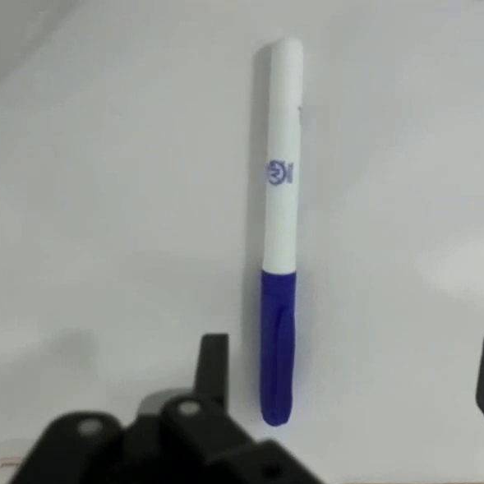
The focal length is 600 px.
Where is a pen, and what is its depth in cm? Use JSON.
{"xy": [287, 52], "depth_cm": 18.6}
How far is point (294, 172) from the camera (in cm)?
20.0
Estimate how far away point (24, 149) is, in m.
0.196
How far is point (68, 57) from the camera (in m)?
0.186
